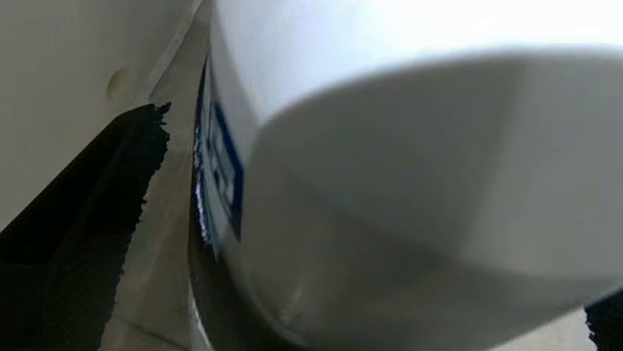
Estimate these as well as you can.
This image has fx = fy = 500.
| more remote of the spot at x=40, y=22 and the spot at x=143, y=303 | the spot at x=143, y=303 |
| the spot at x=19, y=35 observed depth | 155mm |
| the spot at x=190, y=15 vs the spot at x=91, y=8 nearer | the spot at x=91, y=8 |
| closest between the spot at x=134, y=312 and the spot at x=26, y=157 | the spot at x=26, y=157 |
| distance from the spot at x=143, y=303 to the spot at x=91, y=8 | 125mm |
